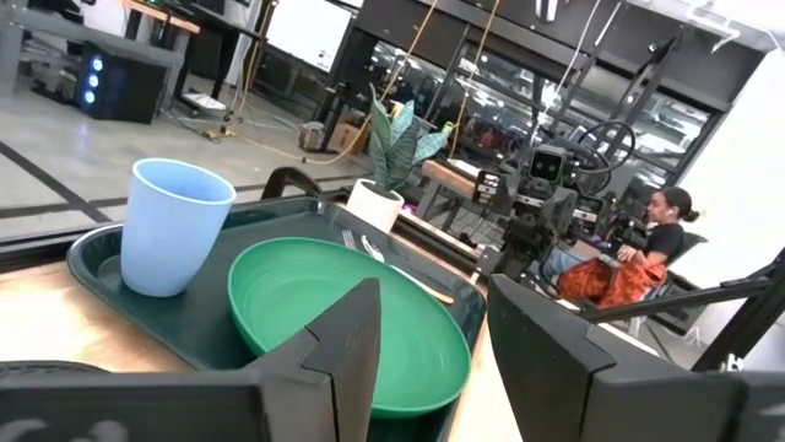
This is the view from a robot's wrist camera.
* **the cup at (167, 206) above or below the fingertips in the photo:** above
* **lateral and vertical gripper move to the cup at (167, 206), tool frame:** 18.4 centimeters to the left, 3.3 centimeters down
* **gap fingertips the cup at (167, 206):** 26.5 centimeters
